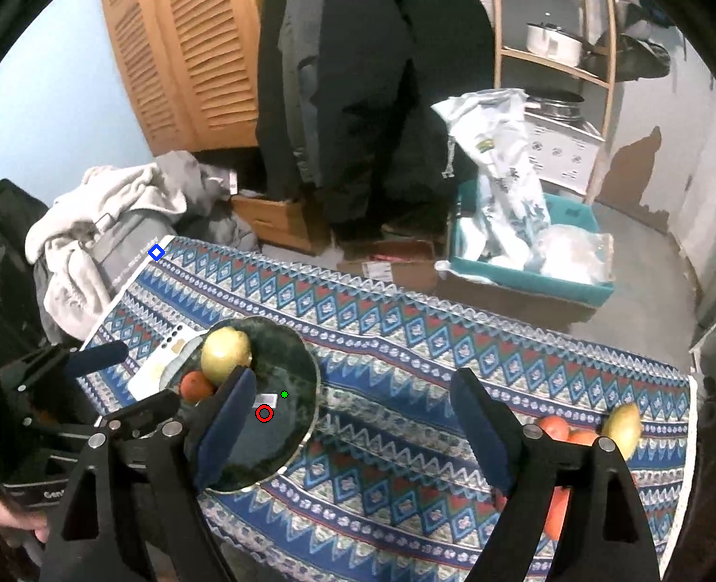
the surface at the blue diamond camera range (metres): 0.545
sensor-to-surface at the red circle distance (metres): 0.336
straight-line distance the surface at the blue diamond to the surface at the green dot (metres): 0.470
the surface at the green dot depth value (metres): 0.351
